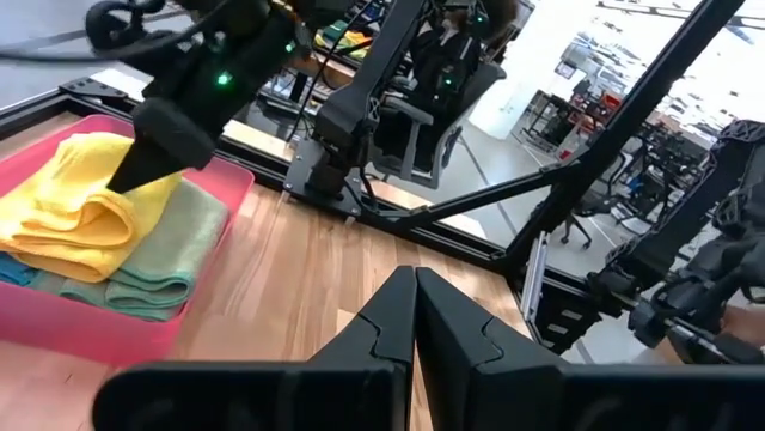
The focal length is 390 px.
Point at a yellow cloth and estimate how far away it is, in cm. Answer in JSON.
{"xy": [75, 226], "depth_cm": 30.3}
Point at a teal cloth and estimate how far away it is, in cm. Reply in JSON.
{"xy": [145, 291], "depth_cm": 32.0}
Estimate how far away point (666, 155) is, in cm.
437.0
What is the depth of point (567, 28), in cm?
416.3
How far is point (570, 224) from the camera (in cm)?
378.1
